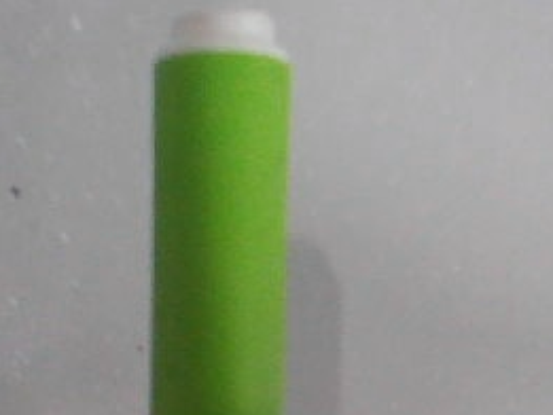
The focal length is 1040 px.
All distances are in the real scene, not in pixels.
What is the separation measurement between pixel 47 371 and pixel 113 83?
4.4cm

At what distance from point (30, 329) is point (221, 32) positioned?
0.171ft

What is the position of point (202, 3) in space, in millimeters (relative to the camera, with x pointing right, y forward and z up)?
(-11, 157, 30)

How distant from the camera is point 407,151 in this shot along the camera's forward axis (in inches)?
6.23

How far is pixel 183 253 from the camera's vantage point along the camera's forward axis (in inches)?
4.07

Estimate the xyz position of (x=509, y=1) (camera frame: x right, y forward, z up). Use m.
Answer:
(0.034, 0.160, 0.030)

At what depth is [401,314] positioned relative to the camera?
0.516 ft

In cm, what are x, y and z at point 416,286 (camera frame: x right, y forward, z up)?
(2.1, 15.8, -1.2)

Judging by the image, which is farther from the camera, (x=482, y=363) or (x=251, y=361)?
(x=482, y=363)

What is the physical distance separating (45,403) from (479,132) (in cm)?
7.7

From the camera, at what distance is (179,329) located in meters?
0.104

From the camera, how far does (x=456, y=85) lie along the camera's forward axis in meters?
0.159

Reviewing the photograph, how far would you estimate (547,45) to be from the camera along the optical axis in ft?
0.526

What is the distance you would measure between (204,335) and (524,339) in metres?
0.071

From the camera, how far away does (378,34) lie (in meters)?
0.159

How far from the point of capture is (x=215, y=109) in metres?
0.102

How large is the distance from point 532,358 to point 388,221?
3.0cm

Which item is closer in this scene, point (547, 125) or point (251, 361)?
point (251, 361)

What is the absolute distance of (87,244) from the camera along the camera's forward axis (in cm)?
15.5

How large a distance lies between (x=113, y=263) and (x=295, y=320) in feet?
0.094
